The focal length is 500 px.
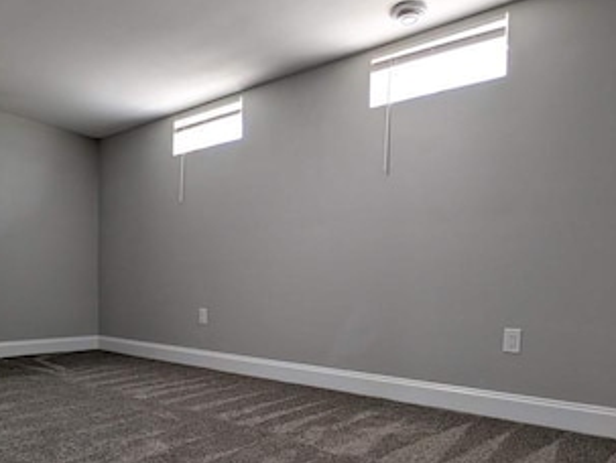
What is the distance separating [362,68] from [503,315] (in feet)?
5.56

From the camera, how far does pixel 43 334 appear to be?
4260 mm

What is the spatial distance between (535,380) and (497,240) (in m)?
0.73

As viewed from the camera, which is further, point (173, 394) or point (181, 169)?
point (181, 169)

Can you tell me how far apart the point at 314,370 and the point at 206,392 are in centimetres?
75

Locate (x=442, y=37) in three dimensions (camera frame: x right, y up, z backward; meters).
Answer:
(0.69, 1.00, -3.04)

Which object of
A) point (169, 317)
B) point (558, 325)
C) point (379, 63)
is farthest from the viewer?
point (169, 317)

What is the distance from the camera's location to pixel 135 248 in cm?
449

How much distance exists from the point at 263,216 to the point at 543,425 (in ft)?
7.15

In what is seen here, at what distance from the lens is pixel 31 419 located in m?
2.15

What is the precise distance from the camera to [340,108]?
3383mm

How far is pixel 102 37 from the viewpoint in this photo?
10.1ft

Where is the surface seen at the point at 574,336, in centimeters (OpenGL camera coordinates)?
(123, -52, -246)

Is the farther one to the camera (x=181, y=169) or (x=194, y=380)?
(x=181, y=169)

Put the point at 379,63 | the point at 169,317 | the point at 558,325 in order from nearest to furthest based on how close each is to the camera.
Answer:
the point at 558,325 < the point at 379,63 < the point at 169,317

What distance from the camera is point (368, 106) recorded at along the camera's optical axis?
3267 mm

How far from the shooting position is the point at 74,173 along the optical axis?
4697mm

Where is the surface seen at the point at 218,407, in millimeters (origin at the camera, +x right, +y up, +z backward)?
(-495, -964, -2559)

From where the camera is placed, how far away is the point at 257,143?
149 inches

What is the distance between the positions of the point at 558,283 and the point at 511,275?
212 millimetres

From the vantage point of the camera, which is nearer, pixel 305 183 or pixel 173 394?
pixel 173 394

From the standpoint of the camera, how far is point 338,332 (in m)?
3.21

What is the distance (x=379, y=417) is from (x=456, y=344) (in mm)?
603
